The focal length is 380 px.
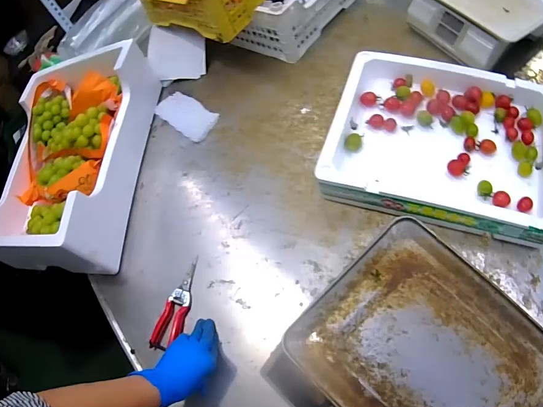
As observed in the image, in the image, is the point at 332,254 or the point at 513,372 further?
the point at 332,254

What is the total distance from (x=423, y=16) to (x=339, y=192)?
472 millimetres

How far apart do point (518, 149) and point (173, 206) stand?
2.143ft

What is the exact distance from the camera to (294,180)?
0.680 metres

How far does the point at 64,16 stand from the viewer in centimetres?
111.1

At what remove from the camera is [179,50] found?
0.851 meters

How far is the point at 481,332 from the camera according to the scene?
15.59 inches

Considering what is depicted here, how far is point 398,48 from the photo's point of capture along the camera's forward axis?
0.762 metres

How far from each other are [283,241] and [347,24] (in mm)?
589

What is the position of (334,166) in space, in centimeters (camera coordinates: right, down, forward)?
(10.0, -5.9, 59.0)

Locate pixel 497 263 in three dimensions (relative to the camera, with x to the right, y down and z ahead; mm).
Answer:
(364, 98, 521)

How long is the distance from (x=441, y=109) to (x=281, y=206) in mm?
351

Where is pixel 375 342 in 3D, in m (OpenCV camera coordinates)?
(0.127, 0.172, 0.428)

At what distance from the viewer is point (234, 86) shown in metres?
0.846

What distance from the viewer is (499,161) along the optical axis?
56.7 centimetres

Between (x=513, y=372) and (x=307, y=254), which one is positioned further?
(x=307, y=254)

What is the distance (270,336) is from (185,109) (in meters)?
0.537

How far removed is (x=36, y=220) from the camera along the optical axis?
0.660 meters

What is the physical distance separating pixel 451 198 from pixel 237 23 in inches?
22.11

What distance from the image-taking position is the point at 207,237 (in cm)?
67.1
